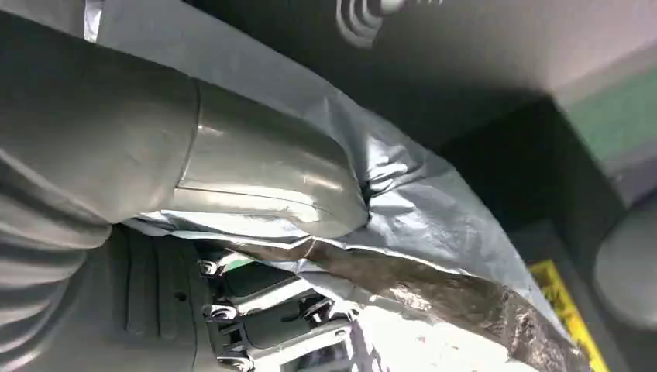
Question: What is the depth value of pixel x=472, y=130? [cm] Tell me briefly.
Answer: From where the picture was taken, pixel x=472, y=130 is about 28.5 centimetres away.

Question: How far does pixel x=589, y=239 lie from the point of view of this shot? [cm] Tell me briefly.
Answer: The z-distance from the camera to pixel x=589, y=239 is 22.7 centimetres.

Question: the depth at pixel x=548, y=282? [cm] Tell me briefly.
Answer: The depth of pixel x=548, y=282 is 23.2 centimetres.

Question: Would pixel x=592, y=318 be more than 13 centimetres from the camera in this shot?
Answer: Yes

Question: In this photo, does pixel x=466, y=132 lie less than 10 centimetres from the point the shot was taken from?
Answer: No

